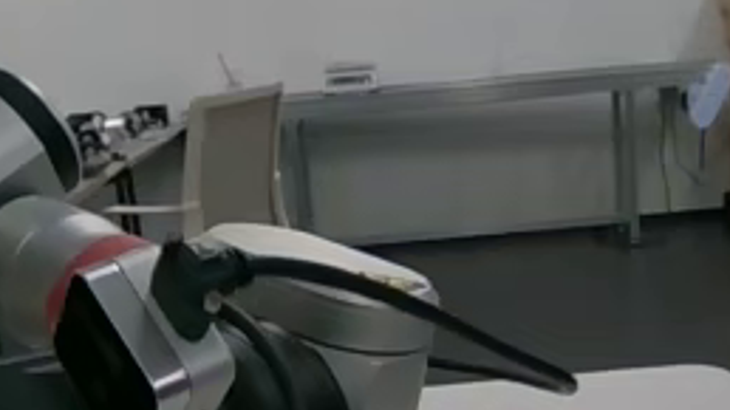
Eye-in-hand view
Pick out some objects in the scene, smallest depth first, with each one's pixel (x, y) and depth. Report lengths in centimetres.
- beige chair: [233, 137]; 307.0 cm
- long grey table: [306, 111]; 517.7 cm

